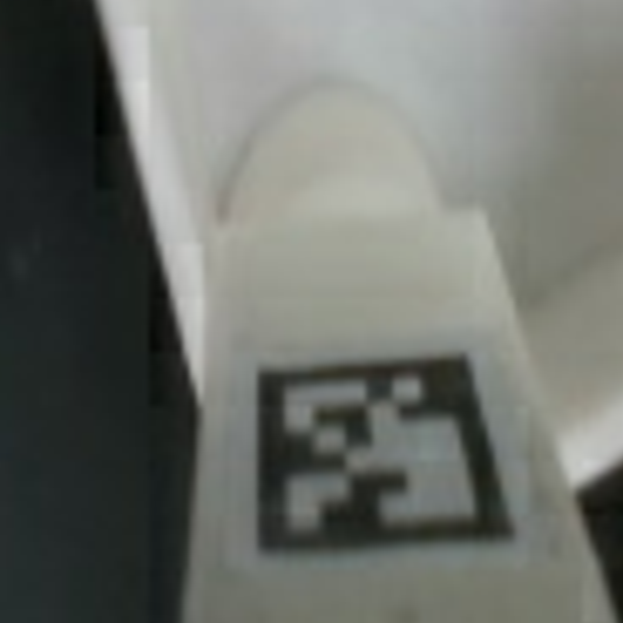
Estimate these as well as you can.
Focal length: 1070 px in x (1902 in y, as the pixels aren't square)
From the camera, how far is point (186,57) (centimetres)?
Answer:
14.8 cm
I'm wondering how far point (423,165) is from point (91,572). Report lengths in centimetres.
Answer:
6.1 cm
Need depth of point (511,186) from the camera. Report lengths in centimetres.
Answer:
15.5 cm
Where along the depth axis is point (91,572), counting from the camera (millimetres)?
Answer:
164 mm
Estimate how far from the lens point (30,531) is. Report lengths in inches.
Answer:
6.4 in
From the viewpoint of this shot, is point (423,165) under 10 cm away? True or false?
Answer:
false
